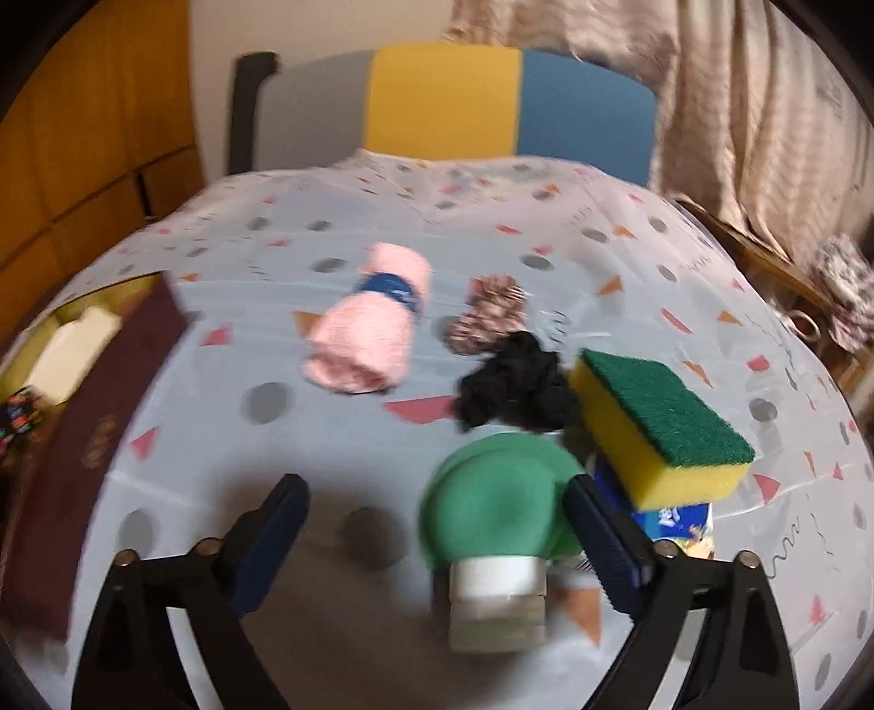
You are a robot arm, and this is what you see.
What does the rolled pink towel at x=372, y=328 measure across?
Roughly 51 millimetres
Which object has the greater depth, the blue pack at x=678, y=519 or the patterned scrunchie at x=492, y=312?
The patterned scrunchie
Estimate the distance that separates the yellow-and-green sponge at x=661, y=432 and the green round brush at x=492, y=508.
Roughly 72 millimetres
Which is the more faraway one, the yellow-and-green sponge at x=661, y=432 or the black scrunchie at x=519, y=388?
The black scrunchie
